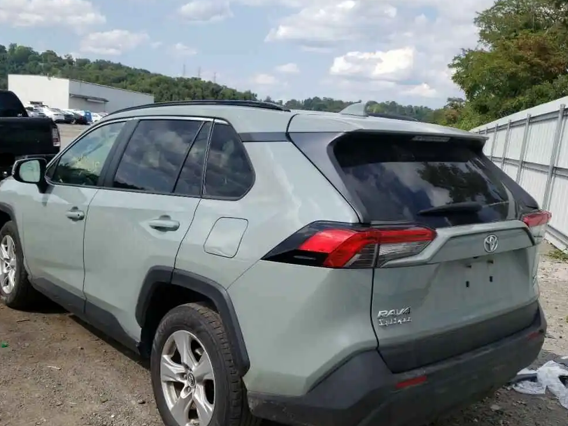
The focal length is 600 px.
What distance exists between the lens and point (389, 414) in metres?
2.49

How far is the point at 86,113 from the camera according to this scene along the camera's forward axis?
215ft

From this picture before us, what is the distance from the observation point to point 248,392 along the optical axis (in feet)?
8.84

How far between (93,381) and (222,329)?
1.52m

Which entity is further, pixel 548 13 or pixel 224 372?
pixel 548 13

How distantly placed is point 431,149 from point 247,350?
1.37 m

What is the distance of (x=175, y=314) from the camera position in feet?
10.1

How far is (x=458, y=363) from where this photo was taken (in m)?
2.73

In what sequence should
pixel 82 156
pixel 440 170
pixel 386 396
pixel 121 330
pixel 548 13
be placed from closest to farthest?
pixel 386 396
pixel 440 170
pixel 121 330
pixel 82 156
pixel 548 13

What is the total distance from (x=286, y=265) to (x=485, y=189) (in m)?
1.25

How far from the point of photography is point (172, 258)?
311 centimetres

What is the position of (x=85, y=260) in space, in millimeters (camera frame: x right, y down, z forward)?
(-1311, 312, 3927)

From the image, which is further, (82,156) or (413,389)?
(82,156)

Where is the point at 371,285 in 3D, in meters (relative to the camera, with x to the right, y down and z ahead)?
(0.37, 0.30, 2.47)

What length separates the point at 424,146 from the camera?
9.92ft

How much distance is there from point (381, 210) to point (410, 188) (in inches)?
9.8

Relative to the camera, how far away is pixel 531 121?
1231cm

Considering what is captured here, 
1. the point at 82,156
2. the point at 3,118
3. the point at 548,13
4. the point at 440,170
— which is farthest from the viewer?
the point at 548,13

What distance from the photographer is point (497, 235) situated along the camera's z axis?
9.54 ft

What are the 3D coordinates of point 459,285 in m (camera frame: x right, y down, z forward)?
(0.82, 0.34, 2.77)

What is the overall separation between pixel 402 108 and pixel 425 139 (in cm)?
2158

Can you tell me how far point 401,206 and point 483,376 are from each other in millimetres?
950
